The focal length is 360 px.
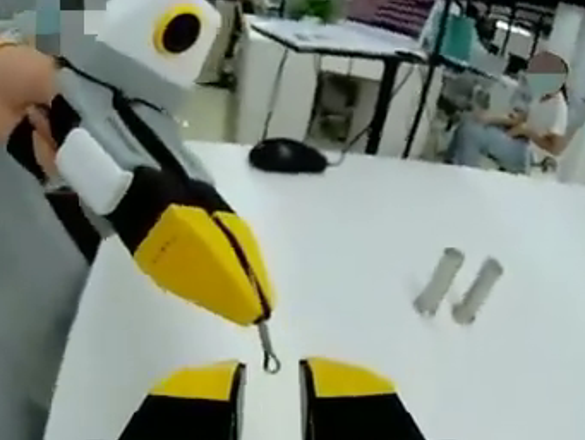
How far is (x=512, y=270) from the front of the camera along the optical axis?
0.384 meters

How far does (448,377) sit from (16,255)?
342 mm

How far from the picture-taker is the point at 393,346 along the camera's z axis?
0.273 m

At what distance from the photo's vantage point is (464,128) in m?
1.826

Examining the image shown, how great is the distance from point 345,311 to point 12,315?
0.260 m

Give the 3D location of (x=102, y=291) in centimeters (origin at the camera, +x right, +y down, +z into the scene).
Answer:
(-15.3, 6.0, 26.2)

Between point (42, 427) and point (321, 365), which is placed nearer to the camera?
point (321, 365)

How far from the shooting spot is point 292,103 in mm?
1971

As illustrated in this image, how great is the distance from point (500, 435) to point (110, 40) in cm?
34.1

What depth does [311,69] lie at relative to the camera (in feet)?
6.117

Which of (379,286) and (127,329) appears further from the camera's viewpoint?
(379,286)

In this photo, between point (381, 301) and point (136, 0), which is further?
point (381, 301)

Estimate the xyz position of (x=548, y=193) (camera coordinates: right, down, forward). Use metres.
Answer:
(0.547, -0.047, 0.635)

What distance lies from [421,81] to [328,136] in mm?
823

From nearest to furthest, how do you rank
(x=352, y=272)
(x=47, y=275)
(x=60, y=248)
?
(x=47, y=275)
(x=60, y=248)
(x=352, y=272)

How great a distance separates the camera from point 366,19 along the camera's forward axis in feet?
2.360

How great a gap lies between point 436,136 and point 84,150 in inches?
93.14

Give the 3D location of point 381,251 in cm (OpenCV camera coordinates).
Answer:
(9.4, 3.4, 37.6)

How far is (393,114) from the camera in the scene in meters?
2.021

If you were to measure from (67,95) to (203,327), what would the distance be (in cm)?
19.1

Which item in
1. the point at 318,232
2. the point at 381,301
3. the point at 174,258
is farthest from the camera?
the point at 318,232

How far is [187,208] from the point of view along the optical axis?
0.410 ft

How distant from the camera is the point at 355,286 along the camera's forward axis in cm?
32.6
